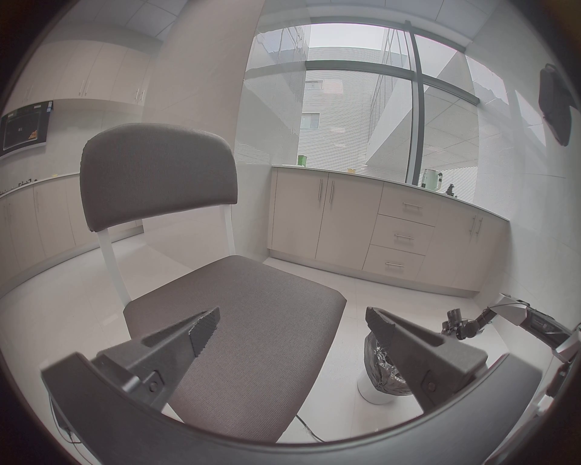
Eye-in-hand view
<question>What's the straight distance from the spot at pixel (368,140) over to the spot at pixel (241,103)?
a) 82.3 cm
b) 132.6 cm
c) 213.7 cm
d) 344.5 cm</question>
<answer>b</answer>
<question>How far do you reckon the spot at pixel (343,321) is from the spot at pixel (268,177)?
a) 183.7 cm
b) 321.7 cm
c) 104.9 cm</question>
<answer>c</answer>
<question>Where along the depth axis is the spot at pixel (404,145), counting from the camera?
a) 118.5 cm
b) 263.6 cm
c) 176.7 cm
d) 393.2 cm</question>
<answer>a</answer>
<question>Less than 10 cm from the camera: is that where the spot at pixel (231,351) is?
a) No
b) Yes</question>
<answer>a</answer>
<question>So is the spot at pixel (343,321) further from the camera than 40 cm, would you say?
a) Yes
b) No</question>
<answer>a</answer>
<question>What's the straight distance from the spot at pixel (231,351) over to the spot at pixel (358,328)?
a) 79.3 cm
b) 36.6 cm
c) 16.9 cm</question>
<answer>a</answer>
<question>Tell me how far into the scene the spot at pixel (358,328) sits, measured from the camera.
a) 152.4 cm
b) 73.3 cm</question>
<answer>b</answer>
